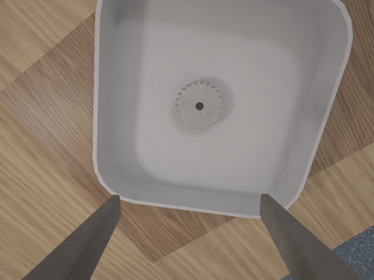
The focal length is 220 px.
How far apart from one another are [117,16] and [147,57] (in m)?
0.048

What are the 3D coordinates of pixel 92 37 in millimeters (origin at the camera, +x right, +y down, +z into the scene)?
(-101, -109, 239)

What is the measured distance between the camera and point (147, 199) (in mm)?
256

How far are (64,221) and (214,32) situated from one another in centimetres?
31.4

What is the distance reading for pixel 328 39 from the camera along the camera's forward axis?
225 millimetres

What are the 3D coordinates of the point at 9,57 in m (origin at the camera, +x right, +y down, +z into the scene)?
(-0.196, -0.092, 0.248)

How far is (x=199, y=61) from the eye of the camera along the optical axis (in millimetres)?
242

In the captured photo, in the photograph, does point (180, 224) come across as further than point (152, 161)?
Yes

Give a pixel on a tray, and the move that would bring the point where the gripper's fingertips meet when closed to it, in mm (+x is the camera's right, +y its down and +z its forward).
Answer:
(256, 80), offset (75, -104, 115)

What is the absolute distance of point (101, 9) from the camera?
0.638ft

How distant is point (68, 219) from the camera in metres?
0.313

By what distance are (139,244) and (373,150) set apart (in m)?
0.333

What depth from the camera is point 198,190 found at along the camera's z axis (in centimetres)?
29.1

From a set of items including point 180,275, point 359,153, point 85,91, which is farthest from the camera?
point 180,275

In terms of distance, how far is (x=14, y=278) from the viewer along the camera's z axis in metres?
0.347

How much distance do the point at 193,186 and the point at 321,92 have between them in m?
0.179

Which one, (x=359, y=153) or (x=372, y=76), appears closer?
(x=372, y=76)

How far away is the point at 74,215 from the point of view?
311 mm
